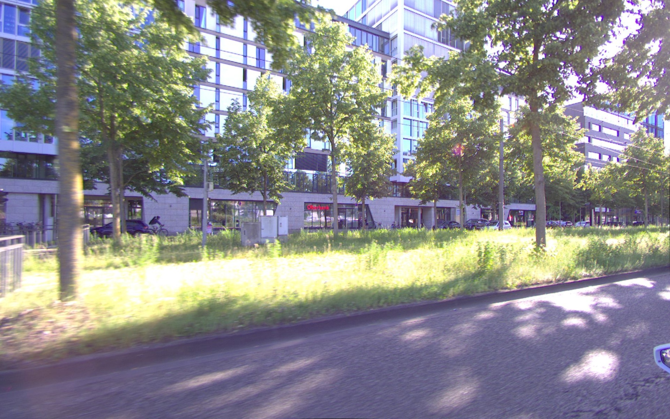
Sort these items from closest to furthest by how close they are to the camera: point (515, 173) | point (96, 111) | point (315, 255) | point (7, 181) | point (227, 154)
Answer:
point (315, 255), point (96, 111), point (227, 154), point (7, 181), point (515, 173)

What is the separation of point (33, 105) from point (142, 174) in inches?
556

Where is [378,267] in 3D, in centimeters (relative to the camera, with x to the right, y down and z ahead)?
(88, 115, 741)

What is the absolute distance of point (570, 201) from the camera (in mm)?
50764

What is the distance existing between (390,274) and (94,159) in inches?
957

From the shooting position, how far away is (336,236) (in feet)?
57.6

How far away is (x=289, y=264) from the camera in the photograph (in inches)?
337

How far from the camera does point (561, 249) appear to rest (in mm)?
9735

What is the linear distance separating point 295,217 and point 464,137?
86.5 ft

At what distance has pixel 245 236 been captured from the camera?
50.6ft

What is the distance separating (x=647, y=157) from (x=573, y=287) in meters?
43.0

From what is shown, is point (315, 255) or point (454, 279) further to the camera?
point (315, 255)

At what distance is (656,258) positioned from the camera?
10.1 meters

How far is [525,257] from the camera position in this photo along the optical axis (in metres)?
7.84

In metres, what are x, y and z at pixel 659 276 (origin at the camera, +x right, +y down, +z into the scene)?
(7.81, 1.50, 8.35)

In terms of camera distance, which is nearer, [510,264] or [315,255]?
[510,264]

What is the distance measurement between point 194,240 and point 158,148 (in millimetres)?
4054

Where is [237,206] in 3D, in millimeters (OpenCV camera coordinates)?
(-12048, -631, 41425)

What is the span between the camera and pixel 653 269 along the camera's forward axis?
9.36m

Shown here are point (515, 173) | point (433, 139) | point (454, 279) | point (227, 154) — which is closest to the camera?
point (454, 279)

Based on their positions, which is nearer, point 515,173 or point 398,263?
point 398,263

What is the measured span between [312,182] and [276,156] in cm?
1600

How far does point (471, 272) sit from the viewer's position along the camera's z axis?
688 centimetres
